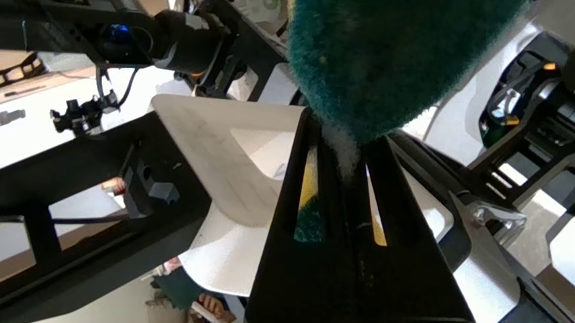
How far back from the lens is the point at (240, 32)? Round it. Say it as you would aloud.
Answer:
Sixty centimetres.
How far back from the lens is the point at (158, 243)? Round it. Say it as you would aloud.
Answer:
Twenty-five centimetres.
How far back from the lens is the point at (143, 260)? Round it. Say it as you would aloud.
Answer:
Twenty-five centimetres.
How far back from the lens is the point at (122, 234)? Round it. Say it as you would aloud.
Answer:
Twenty-three centimetres.
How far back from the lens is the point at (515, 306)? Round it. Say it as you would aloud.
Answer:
Thirty-four centimetres.
